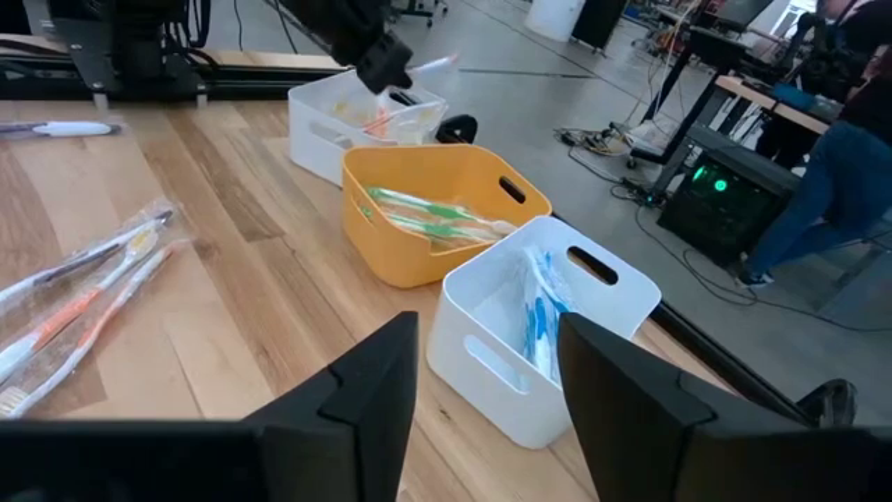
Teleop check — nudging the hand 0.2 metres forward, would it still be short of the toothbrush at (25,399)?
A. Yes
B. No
B

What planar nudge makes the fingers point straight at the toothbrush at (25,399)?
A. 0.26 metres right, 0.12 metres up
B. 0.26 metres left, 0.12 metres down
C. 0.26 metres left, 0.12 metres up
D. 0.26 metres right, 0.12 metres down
B

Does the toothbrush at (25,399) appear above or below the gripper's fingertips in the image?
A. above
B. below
B

